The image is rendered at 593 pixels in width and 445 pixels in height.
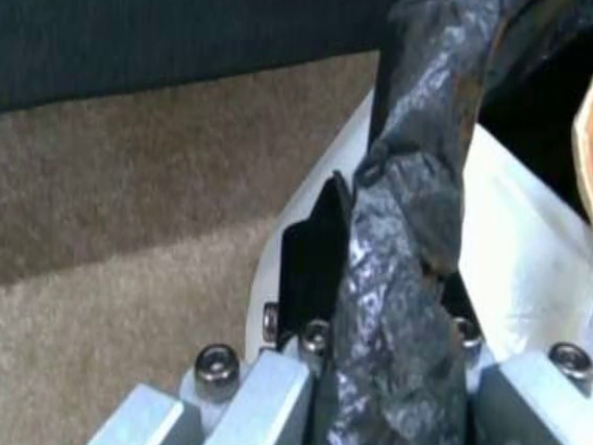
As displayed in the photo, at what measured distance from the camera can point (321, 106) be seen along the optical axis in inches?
18.64

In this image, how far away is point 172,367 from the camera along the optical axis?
1.224 feet

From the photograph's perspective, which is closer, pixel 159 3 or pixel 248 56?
pixel 159 3

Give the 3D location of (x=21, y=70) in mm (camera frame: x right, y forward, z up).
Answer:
(-101, 187, 42)

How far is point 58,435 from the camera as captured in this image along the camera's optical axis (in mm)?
339

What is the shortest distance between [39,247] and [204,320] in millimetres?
125

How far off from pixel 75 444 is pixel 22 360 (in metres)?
0.056

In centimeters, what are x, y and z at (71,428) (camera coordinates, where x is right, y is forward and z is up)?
(-15.0, 34.2, -10.3)

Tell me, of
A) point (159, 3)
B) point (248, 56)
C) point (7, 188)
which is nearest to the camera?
point (159, 3)

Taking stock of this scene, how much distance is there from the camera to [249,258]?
0.413 metres

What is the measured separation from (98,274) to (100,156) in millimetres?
73

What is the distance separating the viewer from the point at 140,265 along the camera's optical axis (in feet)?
1.270

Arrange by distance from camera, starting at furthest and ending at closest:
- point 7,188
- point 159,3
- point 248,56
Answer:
point 7,188
point 248,56
point 159,3

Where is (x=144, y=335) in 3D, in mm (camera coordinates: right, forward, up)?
(-111, 373, -61)

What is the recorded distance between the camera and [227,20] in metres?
0.204

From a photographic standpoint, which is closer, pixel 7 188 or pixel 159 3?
pixel 159 3

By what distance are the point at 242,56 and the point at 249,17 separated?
2.1 cm

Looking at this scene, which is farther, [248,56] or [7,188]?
[7,188]

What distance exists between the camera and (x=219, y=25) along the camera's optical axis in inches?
8.06

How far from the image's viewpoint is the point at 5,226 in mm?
369

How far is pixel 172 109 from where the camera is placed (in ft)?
1.420

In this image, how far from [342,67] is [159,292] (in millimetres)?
238

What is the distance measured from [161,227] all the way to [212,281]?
0.167 ft
